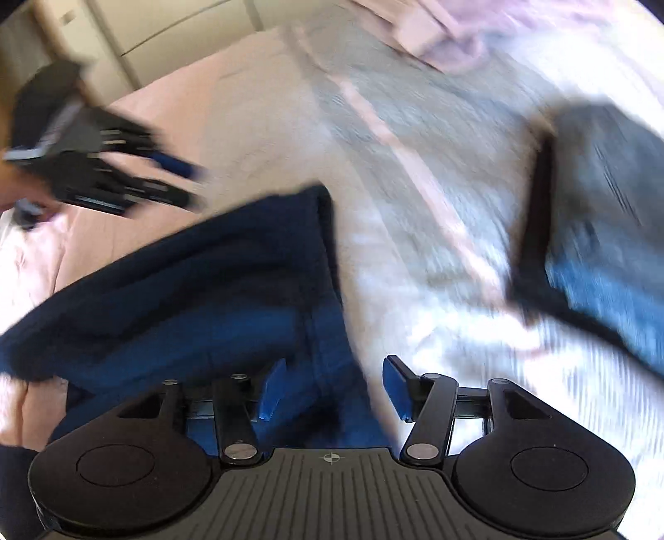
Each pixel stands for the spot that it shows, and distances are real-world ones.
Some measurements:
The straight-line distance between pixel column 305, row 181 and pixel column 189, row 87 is 62 cm.
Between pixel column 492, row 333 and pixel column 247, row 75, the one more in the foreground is pixel column 492, row 333.
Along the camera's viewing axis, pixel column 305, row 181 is 31 cm out.
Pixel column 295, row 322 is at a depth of 19 cm.
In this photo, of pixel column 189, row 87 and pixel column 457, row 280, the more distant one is pixel column 189, row 87.
